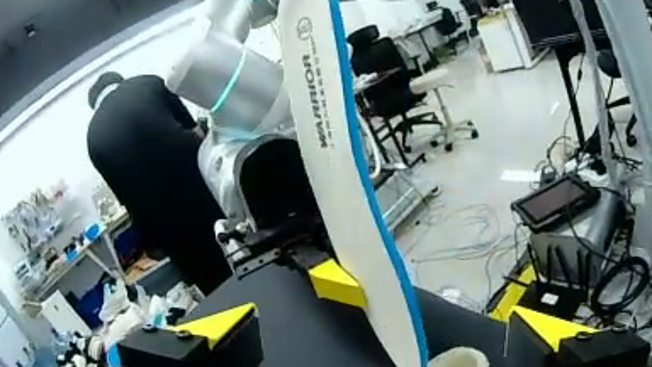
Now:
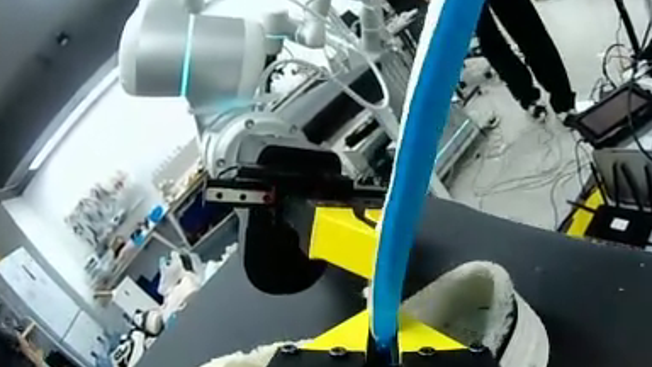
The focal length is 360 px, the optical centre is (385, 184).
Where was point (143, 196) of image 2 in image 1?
[81, 211]
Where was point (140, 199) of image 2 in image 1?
[77, 213]
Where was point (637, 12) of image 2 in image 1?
[586, 96]
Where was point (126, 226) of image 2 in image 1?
[60, 239]
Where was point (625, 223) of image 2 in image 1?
[555, 298]
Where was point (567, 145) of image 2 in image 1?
[505, 220]
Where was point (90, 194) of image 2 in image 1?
[30, 198]
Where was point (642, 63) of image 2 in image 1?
[585, 156]
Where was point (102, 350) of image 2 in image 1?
[27, 362]
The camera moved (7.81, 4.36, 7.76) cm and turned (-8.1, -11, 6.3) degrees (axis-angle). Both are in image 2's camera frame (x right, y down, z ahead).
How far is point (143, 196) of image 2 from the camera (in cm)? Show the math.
Match in image 1: (81, 211)
Lens distortion: too large to triangulate
Depth by eye ≈ 393.7 cm
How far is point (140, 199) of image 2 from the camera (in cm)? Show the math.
Match in image 1: (77, 213)
Lens distortion: too large to triangulate
Depth by eye ≈ 391.3 cm
